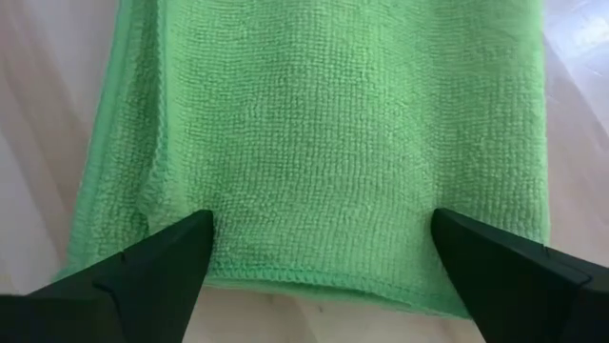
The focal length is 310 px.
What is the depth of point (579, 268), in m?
0.069
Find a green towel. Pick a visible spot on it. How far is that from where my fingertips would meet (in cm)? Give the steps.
Where the fingertips would meet: at (333, 223), depth: about 10.9 cm
Green towel: at (314, 117), depth: about 10.4 cm
Ahead = object depth - fingertip depth = 10.4 - 10.9 = -0.5 cm
Right of the fingertips: about -0.7 cm
Down from the fingertips: about -3.6 cm
Total distance = sqrt(ahead^2 + right^2 + down^2) = sqrt((-0.5)^2 + (-0.7)^2 + (-3.6)^2) = 3.7 cm
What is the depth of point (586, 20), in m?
0.119
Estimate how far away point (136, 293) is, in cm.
6.2
